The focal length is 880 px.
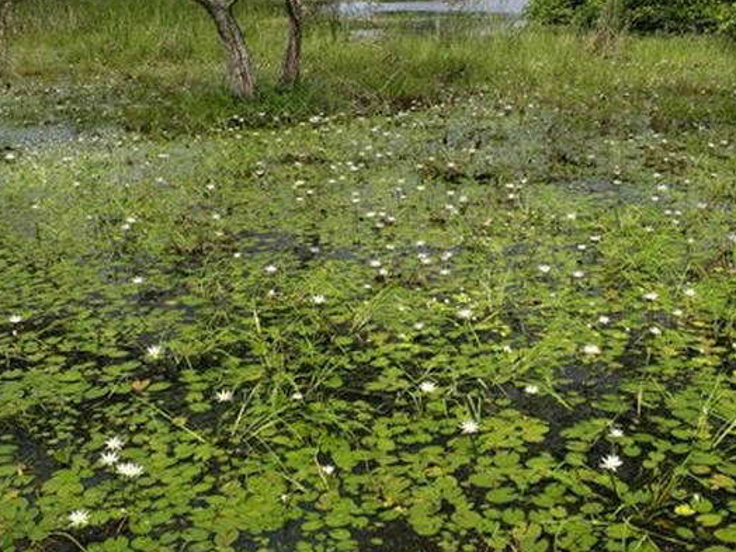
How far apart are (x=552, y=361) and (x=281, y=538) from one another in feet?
5.82

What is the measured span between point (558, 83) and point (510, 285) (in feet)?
27.3

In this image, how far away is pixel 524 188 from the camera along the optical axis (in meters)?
7.66

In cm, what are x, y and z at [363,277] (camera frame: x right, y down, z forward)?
(-2, 0, 581)

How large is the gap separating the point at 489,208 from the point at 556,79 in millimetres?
6972

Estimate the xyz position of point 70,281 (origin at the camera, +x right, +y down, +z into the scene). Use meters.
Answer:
(-1.92, 0.02, 6.10)

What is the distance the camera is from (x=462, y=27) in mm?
16740

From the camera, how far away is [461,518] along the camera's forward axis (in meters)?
3.42

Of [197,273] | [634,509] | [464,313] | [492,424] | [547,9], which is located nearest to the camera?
[634,509]

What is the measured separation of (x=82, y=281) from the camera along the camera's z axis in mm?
6094

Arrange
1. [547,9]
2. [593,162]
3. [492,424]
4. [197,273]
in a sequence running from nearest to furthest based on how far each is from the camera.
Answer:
[492,424] < [197,273] < [593,162] < [547,9]

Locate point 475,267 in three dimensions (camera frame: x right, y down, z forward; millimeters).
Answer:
(721, -57, 5850)

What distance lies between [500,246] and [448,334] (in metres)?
1.45

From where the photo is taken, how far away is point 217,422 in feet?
14.0

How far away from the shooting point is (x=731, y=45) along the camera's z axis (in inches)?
657

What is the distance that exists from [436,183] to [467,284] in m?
2.57

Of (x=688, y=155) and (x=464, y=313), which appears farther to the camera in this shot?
(x=688, y=155)

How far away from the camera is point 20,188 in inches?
335

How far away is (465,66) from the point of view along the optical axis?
46.9 ft

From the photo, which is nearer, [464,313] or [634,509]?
[634,509]

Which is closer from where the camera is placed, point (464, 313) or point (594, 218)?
point (464, 313)

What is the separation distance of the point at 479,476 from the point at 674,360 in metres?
1.45

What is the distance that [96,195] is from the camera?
8086 millimetres
